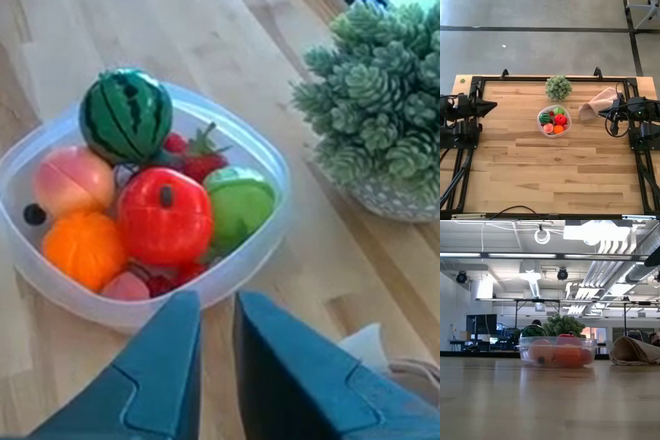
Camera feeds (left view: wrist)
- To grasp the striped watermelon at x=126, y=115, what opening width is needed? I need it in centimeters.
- 6.5 centimeters
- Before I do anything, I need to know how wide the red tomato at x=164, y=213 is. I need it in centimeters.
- 6.1 centimeters
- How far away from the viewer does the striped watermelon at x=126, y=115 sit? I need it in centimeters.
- 39.7 centimeters
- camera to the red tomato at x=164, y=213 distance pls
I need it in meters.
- 0.368 meters
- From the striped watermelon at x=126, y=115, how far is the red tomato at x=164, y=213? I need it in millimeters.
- 76 millimeters
